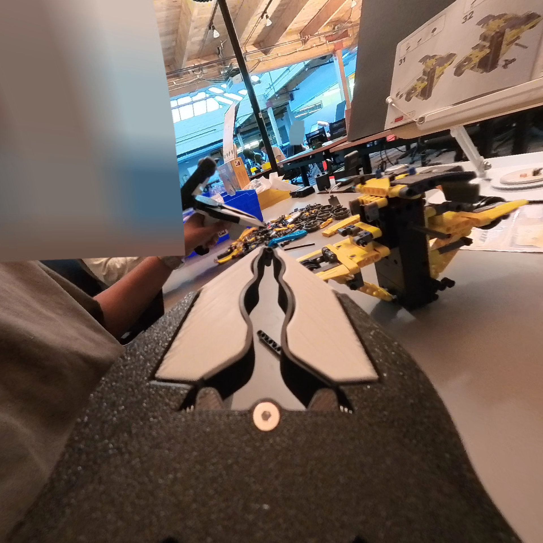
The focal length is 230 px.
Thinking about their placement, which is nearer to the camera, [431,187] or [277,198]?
[431,187]

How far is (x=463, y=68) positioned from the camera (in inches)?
11.77

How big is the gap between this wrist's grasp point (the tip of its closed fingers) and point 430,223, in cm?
15.4

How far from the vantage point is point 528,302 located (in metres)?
0.189

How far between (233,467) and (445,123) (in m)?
0.463

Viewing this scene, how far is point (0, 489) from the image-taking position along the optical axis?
138 millimetres

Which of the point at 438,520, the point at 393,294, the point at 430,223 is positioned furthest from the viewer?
the point at 393,294

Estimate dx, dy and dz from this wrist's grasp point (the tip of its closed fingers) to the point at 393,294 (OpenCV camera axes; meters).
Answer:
(0.129, 0.038, 0.088)

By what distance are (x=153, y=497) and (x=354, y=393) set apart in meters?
0.048

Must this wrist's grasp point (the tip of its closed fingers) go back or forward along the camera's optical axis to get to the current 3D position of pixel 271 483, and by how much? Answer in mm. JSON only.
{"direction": "back", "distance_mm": 110}

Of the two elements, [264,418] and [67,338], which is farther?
[67,338]

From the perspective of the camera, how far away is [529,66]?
25.4cm

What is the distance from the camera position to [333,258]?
0.689ft

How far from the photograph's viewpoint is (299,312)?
8.6 centimetres

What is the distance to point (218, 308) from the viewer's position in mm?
87

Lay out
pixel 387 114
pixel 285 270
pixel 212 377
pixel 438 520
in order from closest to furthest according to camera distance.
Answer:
pixel 438 520
pixel 212 377
pixel 285 270
pixel 387 114

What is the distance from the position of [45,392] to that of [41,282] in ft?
0.474

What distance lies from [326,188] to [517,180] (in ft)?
1.739

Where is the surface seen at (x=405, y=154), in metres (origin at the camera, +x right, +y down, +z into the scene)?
(2.241, -1.957, 3.821)

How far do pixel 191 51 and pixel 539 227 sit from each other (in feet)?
21.850

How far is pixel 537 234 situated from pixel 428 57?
0.295 meters

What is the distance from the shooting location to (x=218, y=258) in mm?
575

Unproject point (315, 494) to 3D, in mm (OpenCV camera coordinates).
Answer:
(8, 40, 41)

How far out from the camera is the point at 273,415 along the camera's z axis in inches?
2.09

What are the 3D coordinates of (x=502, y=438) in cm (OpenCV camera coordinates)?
(12.8, 9.3, 12.6)

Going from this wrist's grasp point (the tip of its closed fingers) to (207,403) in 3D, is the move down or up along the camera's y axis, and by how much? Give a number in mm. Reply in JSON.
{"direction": "down", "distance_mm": 48}

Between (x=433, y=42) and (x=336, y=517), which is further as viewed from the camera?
(x=433, y=42)
